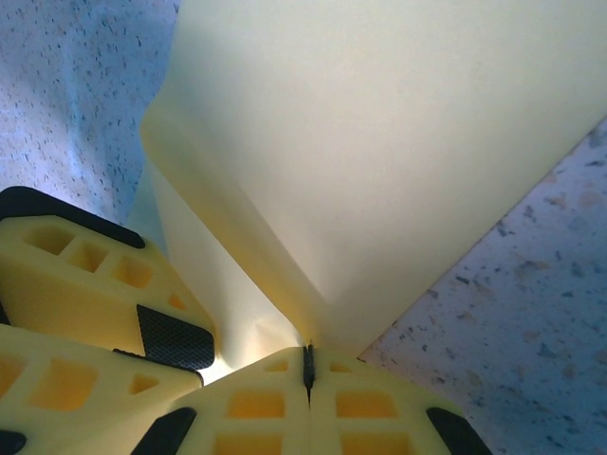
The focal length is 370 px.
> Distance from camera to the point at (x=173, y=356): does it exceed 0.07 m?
yep
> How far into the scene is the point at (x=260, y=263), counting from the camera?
Estimated at 0.106 m.
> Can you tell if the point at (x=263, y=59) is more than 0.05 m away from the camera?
yep
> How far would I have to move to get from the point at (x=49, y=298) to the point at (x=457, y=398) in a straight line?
I'd say 0.100 m.
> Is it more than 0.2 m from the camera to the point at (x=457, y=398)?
nope
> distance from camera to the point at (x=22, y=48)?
0.175 m.
